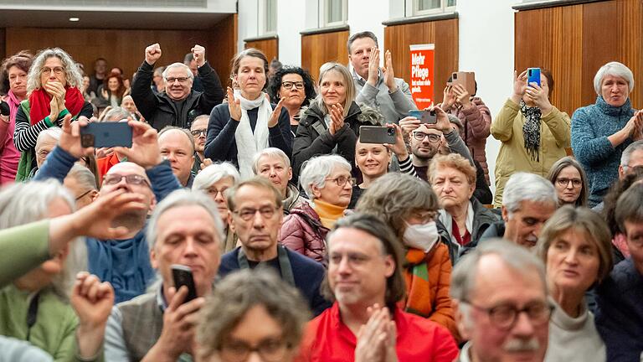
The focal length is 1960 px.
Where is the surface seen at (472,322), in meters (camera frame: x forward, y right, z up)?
(5.35, 0.41, -0.38)

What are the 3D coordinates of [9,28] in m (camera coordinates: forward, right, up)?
(40.74, -6.48, 3.16)

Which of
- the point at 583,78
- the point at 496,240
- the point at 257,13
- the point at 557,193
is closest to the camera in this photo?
the point at 496,240

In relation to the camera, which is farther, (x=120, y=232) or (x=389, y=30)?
(x=389, y=30)

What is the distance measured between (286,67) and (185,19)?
2374 centimetres

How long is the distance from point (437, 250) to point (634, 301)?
1.49 metres

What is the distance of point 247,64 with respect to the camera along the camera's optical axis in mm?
13326

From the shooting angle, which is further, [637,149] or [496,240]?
[637,149]

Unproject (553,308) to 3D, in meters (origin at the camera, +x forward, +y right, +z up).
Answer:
(5.83, 0.69, -0.38)

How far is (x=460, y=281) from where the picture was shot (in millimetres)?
5570

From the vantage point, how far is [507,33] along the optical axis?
19624mm

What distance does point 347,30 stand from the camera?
26.5 m

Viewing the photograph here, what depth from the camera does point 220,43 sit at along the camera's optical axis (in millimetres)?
38573

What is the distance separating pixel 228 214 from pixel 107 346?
3.09 meters

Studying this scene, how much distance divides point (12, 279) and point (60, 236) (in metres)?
0.16

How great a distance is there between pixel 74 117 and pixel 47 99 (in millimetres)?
338

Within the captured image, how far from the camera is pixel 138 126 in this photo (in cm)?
777

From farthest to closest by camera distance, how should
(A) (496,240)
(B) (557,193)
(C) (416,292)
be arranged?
(B) (557,193) > (C) (416,292) > (A) (496,240)

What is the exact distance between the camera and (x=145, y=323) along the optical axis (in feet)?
19.8

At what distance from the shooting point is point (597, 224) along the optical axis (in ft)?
23.3

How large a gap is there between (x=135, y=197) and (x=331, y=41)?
74.4 ft

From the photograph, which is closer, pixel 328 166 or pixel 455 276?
pixel 455 276

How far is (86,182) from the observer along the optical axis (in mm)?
9313
